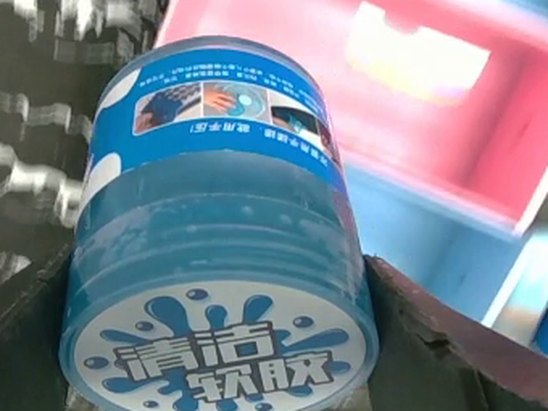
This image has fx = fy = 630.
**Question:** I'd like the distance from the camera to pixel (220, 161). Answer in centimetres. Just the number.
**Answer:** 12.0

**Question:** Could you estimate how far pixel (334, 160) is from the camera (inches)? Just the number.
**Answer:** 5.6

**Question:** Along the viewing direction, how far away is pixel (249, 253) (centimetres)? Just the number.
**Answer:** 10.6

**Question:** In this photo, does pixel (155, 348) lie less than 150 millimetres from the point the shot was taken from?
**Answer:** Yes

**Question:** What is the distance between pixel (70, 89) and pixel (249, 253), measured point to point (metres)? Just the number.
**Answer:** 0.256

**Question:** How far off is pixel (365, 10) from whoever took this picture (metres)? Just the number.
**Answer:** 0.312

